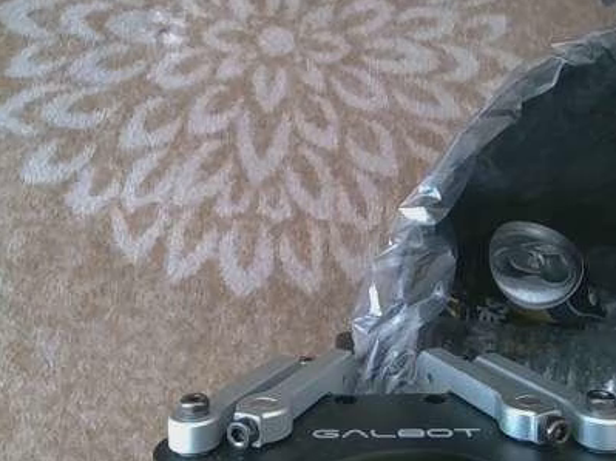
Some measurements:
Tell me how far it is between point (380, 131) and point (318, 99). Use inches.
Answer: roughly 2.3in
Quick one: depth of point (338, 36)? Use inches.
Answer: 20.7in or so.
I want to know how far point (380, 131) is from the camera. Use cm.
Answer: Maybe 50.1cm.
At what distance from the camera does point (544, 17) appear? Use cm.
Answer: It's roughly 55.0cm from the lens.
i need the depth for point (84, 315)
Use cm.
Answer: 44.1cm or so.
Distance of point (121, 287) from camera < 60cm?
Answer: Yes.
